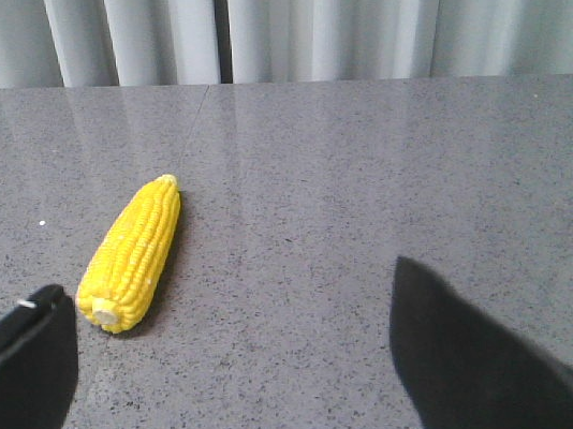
The corn @ (118,283) closer than 100 millimeters to the fingertips? Answer yes or no.
No
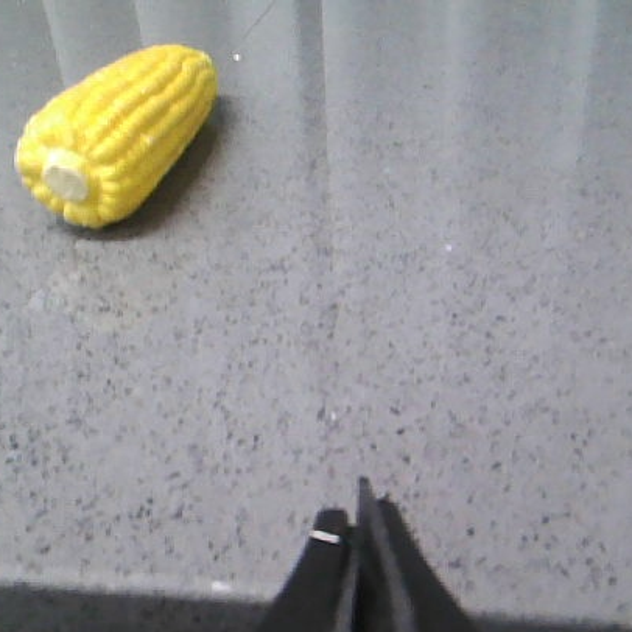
The corn @ (105,140) closer than 100 millimeters to the fingertips? Answer yes or no.
No
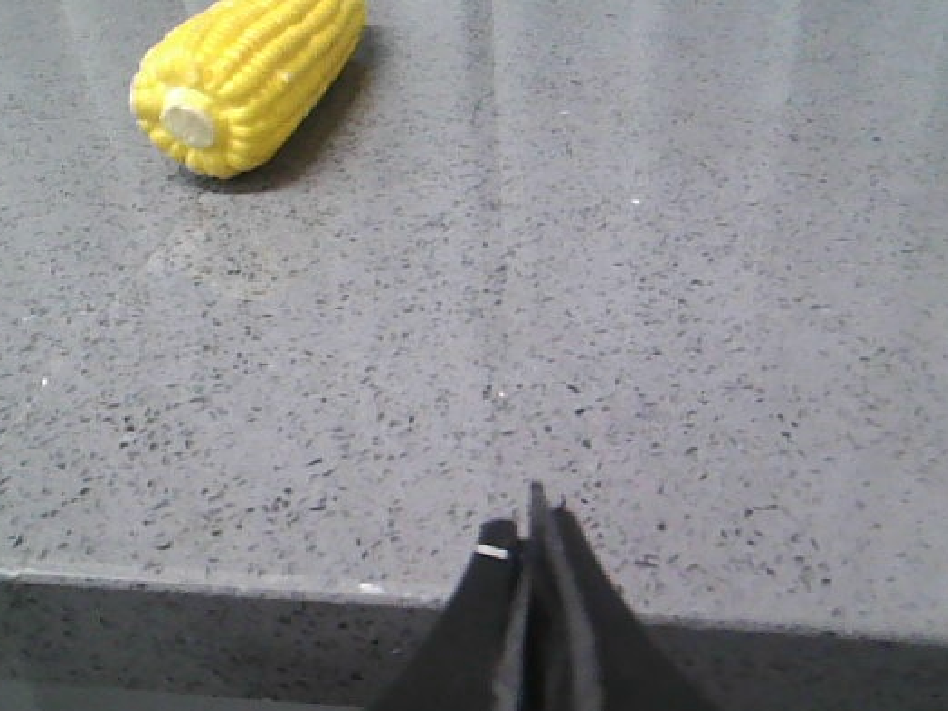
The corn @ (236,76) closer than 100 millimeters to the fingertips? Answer yes or no.
No
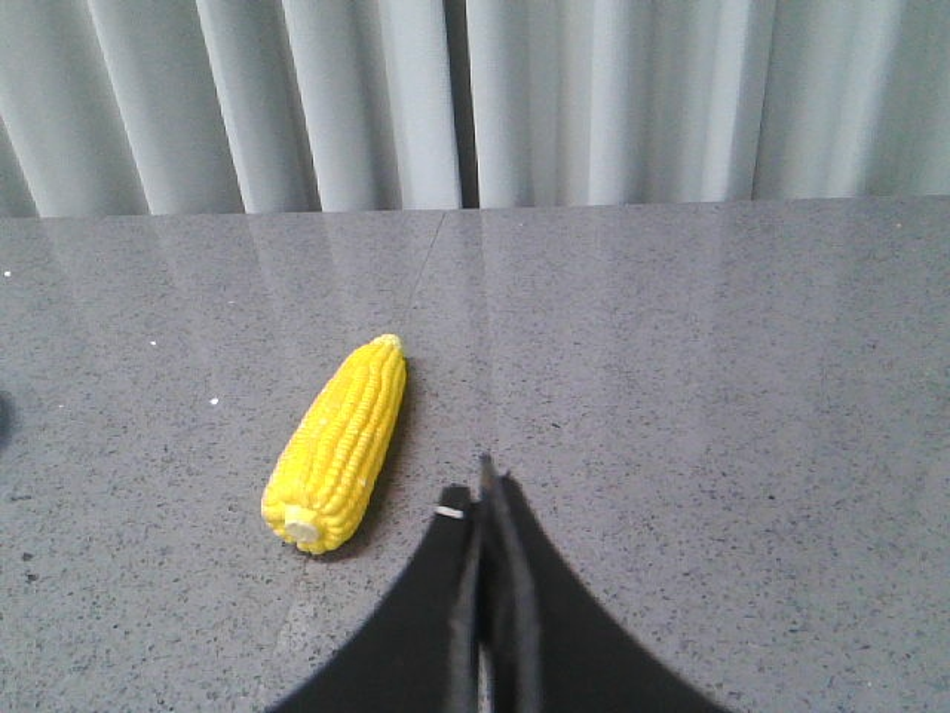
The corn @ (315,501) closer than 100 millimeters to the fingertips? Answer yes or no.
No
